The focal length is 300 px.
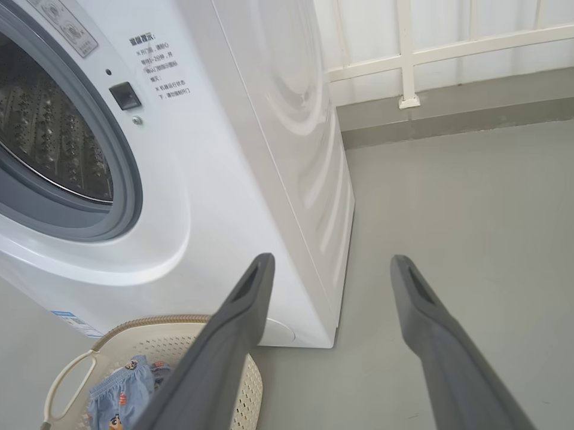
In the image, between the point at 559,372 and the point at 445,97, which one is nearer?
the point at 559,372

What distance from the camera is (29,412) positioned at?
616 mm

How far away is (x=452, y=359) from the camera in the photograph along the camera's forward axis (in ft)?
0.206

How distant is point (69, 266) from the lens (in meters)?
0.500

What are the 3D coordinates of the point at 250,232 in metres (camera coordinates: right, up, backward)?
(-0.038, -0.020, -0.327)

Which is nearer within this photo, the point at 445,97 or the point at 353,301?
the point at 353,301

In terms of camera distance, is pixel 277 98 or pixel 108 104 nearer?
pixel 108 104

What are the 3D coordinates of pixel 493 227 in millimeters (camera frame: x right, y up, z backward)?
(429, -26, -566)

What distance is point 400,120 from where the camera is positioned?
2.949 feet

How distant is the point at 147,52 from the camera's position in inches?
8.84

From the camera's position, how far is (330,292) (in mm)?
480

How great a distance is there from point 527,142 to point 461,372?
95.0 centimetres

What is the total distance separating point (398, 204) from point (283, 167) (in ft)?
1.563

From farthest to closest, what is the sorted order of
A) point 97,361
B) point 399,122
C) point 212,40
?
point 399,122, point 97,361, point 212,40

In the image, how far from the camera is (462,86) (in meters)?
0.966

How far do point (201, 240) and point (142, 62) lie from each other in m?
0.191

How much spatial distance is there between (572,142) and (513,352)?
0.643 meters

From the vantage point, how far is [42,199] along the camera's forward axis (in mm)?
470

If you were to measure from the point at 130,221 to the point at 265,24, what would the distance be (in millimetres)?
285

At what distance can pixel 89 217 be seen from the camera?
43.2 centimetres

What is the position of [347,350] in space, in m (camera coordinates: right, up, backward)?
(0.101, -0.227, -0.482)

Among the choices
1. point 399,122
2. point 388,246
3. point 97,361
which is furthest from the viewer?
point 399,122

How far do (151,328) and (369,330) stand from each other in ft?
1.208
